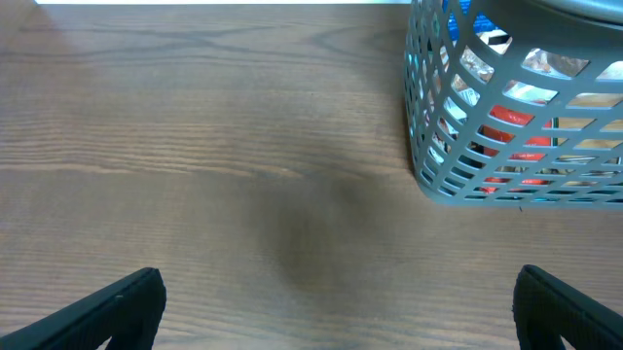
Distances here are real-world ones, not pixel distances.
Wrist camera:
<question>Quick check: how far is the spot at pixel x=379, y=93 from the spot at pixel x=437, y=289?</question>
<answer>270 mm.</answer>
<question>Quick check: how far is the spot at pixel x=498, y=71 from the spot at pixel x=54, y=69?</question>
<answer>618 mm.</answer>
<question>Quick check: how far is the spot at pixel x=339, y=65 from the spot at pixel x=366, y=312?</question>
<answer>349 mm.</answer>
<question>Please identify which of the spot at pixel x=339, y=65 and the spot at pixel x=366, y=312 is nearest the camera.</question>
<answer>The spot at pixel x=366, y=312.</answer>
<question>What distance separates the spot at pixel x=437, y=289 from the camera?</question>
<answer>326 mm.</answer>
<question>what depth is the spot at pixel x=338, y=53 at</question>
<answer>496 mm.</answer>
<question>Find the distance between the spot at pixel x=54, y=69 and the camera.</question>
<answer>497 mm.</answer>
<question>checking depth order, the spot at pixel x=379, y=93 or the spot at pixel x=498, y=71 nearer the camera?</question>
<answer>The spot at pixel x=498, y=71.</answer>
